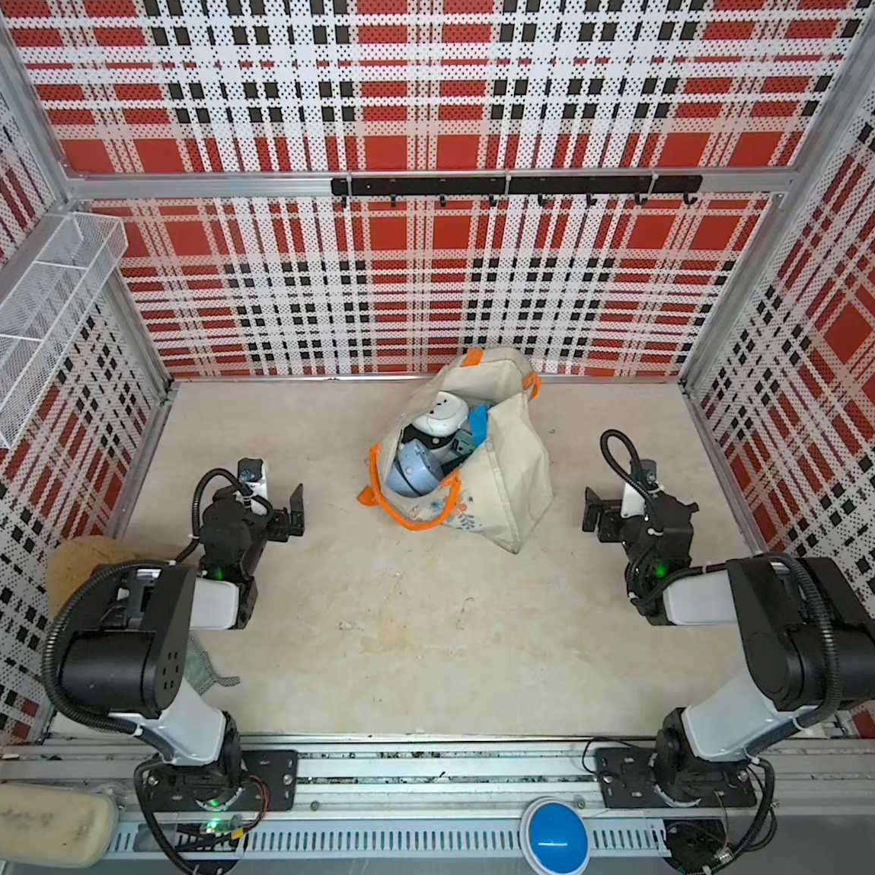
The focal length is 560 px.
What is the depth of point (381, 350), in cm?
124.9
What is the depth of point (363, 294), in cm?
111.7
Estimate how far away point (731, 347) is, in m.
1.132
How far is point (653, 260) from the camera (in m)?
1.052
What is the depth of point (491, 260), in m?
1.062
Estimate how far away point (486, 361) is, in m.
0.995
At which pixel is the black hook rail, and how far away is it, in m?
(535, 183), 0.885 m
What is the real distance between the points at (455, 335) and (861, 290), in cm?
68.4
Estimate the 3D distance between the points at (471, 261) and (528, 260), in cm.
10.9
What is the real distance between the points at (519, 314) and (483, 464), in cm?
44.6
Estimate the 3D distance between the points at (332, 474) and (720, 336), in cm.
83.1
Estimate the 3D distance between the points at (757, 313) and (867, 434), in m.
0.337
